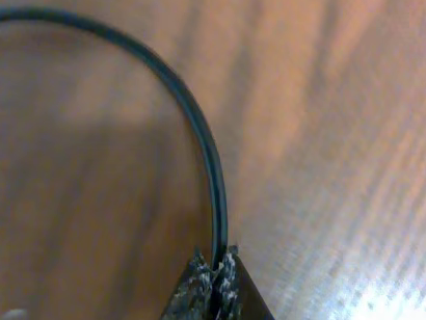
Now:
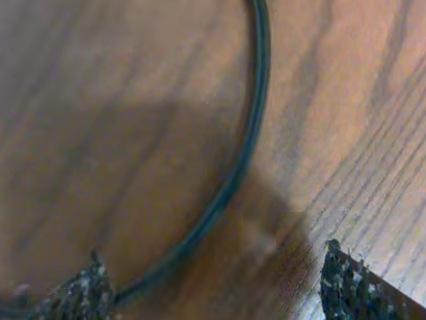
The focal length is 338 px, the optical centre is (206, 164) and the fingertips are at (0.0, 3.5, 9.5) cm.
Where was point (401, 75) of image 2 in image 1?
[336, 63]
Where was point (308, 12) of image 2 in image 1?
[236, 8]
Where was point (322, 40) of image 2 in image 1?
[253, 35]
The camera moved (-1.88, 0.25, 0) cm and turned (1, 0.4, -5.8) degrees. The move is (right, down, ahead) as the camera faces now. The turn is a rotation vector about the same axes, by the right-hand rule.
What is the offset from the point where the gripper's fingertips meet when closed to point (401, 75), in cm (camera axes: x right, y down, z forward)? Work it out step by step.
In image 1: (336, 63)
Lens distortion: small
Without the rotation = (336, 63) rotated by (-1, -0.4, 5.8) degrees = (342, 83)
Parallax in x = 342 - 401 = -59 px
Pixels from centre = 342 - 206 = 136 px
Depth = (focal length * move right - pixels from centre * move ahead) / parallax = (338 * (-1.88) - 136 * 0) / (-59) = (-635.44 - 0) / (-59) = -635.44 / (-59) = 10.8 cm
Right of the camera = (x - centre x) * depth / focal length = (401 - 206) * 10.8 / 338 = 6.2 cm
Down from the camera = (y - centre y) * depth / focal length = (75 - 164) * 10.8 / 338 = -2.8 cm
Offset = (right, down, depth) - fingertips = (6.2, -2.8, 10.8) - (0.0, 3.5, 9.5) = (6.2, -6.3, 1.3) cm
Would the fingertips close on that exact spot? no
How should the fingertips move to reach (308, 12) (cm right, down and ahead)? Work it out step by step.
In image 1: (236, 8)
Lens distortion: small
Without the rotation = (236, 8) rotated by (-1, -0.4, 5.8) degrees = (249, 19)
Parallax in x = 249 - 308 = -59 px
Pixels from centre = 249 - 206 = 43 px
Depth = (focal length * move right - pixels from centre * move ahead) / parallax = (338 * (-1.88) - 43 * 0) / (-59) = (-635.44 - 0) / (-59) = -635.44 / (-59) = 10.8 cm
Right of the camera = (x - centre x) * depth / focal length = (308 - 206) * 10.8 / 338 = 3.3 cm
Down from the camera = (y - centre y) * depth / focal length = (12 - 164) * 10.8 / 338 = -4.9 cm
Offset = (right, down, depth) - fingertips = (3.3, -4.9, 10.8) - (0.0, 3.5, 9.5) = (3.3, -8.4, 1.3) cm
Would the fingertips close on that exact spot? no
